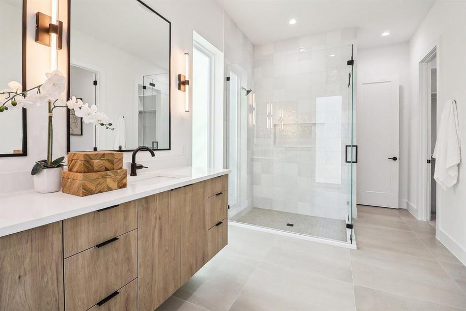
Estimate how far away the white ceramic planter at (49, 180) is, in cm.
109.1
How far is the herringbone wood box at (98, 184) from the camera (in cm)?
109.2
